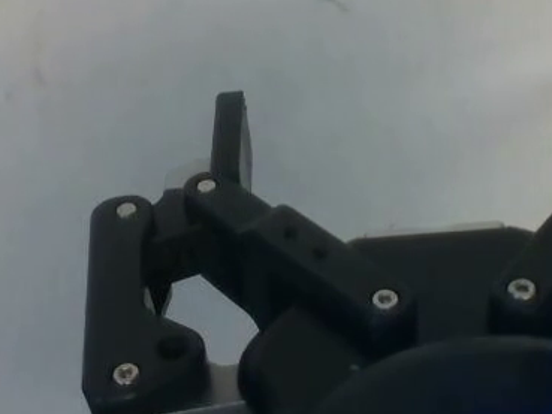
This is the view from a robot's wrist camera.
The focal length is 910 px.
how about point column 201, row 150, is it farther than 93 centimetres from the camera
no

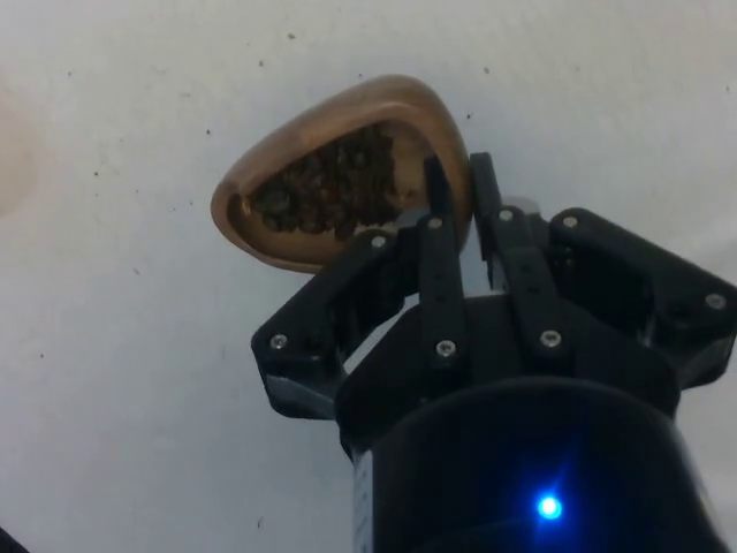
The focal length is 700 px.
how about point column 340, row 485, is it farther than 100 centimetres from the camera
no

